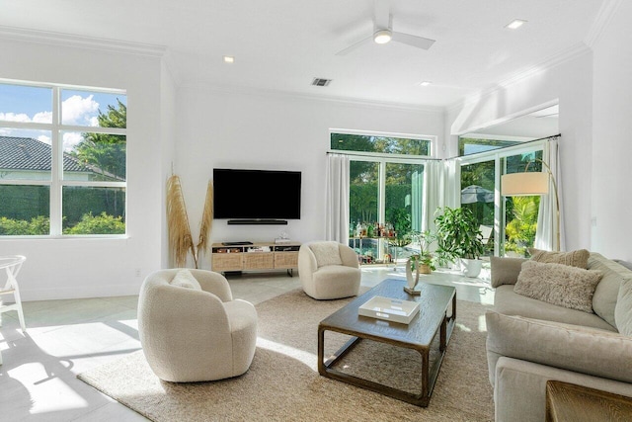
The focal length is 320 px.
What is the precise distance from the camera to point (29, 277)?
4.02m

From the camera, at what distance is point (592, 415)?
1042 millimetres

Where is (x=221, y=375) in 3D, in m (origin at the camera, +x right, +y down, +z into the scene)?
(-0.66, 1.14, 2.23)

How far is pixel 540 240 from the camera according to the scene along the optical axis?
14.7 ft

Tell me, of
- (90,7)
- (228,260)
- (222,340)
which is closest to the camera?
(222,340)

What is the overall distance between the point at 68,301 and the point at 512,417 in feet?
15.6

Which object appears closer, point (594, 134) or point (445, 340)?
point (445, 340)

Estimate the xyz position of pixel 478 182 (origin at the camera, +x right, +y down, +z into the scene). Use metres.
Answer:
(3.12, -0.55, 6.16)

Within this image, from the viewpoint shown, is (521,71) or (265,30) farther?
(521,71)

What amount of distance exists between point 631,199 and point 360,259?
4250mm

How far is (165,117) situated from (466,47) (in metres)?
4.24

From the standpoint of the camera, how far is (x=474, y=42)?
402 cm

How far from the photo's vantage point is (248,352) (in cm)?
232

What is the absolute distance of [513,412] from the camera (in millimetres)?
1348

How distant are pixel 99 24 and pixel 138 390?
3950 mm

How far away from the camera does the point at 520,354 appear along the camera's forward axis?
139 centimetres

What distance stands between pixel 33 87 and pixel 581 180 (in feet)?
23.3

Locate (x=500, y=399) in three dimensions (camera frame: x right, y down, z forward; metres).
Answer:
(0.80, 0.82, 1.39)

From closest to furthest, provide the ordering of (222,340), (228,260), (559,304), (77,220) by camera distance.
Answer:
(222,340) < (559,304) < (77,220) < (228,260)

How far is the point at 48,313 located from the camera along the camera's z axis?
141 inches

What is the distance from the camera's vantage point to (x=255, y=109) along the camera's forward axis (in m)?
5.79

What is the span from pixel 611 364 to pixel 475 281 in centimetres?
456

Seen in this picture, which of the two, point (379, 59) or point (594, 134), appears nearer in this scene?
point (594, 134)
